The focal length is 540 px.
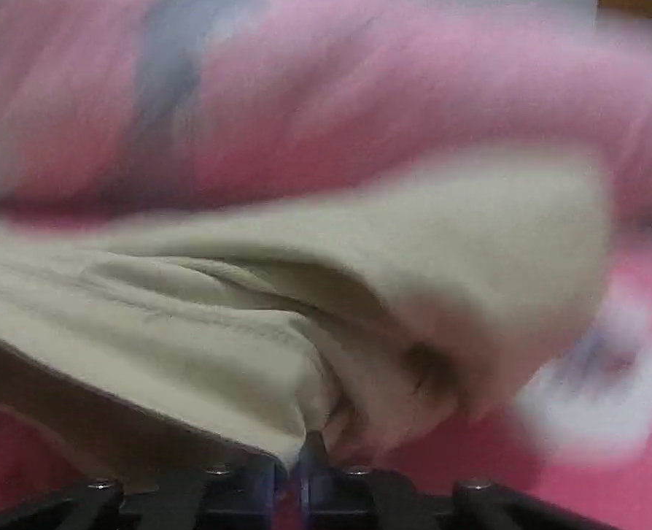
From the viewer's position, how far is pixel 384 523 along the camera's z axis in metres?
0.07

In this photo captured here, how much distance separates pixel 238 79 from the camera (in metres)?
0.42

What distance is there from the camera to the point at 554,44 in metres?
0.48

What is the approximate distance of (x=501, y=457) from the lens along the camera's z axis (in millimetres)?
228

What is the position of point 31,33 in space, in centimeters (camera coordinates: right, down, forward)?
(-24.3, -20.2, 38.1)

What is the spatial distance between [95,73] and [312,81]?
18.1 cm

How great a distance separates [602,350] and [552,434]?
0.388ft

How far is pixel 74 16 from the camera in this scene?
39.1cm

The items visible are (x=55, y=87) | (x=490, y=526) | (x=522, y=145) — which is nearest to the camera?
(x=490, y=526)

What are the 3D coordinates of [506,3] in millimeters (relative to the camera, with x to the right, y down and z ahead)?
(746, -1081, 1967)

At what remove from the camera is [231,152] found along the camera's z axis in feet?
1.49

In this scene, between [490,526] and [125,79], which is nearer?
[490,526]

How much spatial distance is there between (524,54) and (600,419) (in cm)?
35.1

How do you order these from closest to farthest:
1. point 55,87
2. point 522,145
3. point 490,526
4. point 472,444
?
point 490,526, point 472,444, point 55,87, point 522,145

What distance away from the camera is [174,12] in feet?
1.38

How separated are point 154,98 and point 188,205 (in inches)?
4.36

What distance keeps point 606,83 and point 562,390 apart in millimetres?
352

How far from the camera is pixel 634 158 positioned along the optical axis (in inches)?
19.52

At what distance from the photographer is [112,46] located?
40.6 centimetres

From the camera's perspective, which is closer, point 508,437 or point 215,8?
point 508,437

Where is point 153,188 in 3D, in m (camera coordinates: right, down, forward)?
(-0.155, -0.071, 0.473)

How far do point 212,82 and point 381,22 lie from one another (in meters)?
0.16

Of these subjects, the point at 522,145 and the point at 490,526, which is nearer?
the point at 490,526
